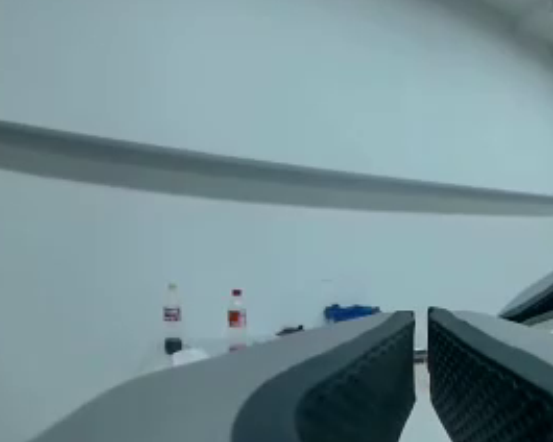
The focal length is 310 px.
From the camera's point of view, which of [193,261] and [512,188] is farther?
[512,188]

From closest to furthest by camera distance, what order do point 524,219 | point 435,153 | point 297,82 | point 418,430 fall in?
point 418,430, point 297,82, point 435,153, point 524,219

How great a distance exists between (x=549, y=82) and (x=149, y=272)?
326.1 centimetres

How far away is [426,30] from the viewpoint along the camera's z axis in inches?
63.11

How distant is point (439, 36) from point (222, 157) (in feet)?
5.130

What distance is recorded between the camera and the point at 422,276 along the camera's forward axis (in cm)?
165.7

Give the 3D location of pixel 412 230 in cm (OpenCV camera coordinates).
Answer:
(73.3, 7.3, 166.2)

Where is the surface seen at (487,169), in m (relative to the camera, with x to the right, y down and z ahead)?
(1.280, -0.285, 1.638)

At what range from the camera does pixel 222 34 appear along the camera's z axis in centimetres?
135.9

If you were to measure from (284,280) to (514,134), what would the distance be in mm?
1823

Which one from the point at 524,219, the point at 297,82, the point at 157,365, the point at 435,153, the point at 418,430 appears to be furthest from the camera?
the point at 524,219

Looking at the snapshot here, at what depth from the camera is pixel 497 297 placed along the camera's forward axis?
1763 millimetres

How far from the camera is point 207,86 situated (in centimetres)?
134.0

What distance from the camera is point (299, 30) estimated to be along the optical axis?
1432 millimetres

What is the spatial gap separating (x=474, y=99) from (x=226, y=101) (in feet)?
5.053

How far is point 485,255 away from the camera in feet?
5.795

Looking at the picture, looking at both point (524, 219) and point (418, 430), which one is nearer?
point (418, 430)

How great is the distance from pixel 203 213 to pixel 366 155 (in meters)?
0.787

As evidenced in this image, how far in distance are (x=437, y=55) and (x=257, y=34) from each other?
3.680 ft

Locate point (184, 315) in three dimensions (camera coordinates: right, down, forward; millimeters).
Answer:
(-391, 393, 1423)

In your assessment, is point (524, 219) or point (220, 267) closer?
point (220, 267)

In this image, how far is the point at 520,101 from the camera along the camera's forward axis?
1770 mm

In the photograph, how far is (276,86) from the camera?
4.593 feet
